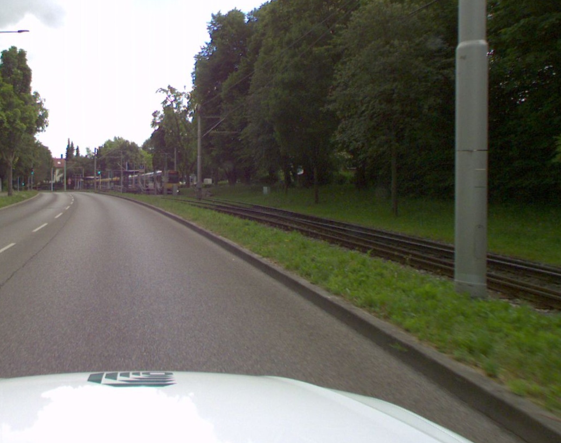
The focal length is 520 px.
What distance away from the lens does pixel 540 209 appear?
24468 mm

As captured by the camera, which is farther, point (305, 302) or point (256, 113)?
point (256, 113)

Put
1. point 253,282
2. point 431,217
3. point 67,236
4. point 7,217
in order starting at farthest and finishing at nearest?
point 431,217 → point 7,217 → point 67,236 → point 253,282

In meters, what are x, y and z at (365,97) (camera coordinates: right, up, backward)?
(3.56, 5.68, -25.89)

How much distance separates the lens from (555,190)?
24.6 meters

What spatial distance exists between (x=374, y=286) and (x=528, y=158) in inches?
780

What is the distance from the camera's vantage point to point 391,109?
972 inches

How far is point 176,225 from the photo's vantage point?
53.5 feet

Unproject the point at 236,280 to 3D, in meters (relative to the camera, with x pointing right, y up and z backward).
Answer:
(-0.70, -0.84, -7.81)

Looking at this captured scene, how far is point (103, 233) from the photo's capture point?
1373cm

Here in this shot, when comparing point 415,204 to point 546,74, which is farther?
point 415,204

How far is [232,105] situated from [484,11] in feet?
161

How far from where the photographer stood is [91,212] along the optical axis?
2273 cm

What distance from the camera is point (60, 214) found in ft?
70.3

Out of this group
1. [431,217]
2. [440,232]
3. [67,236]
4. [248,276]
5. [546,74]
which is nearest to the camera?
[248,276]

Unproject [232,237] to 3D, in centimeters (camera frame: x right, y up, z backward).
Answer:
(-113, -34, -1180)

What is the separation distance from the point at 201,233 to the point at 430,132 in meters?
18.8

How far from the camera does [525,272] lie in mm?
11553

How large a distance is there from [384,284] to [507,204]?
20542 millimetres

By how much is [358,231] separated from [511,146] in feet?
34.0

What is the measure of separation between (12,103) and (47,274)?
28.1m

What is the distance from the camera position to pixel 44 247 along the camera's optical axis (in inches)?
426
